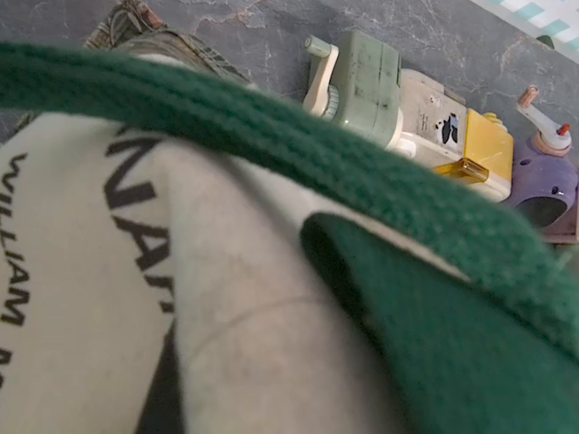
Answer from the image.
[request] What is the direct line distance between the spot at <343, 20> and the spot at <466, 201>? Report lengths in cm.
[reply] Estimated: 43.9 cm.
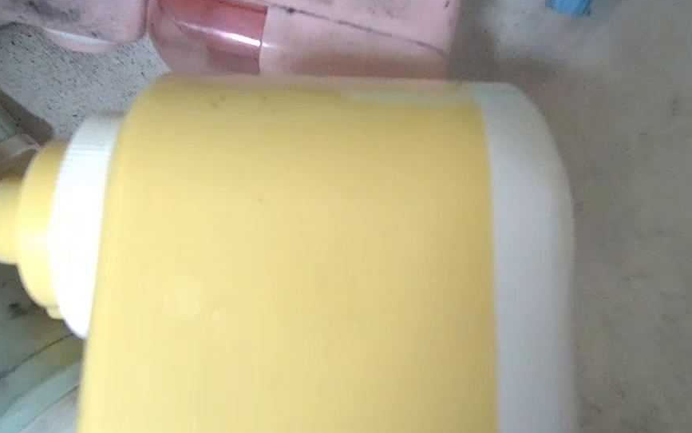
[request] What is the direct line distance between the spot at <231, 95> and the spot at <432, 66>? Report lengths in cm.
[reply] Estimated: 5.4 cm.
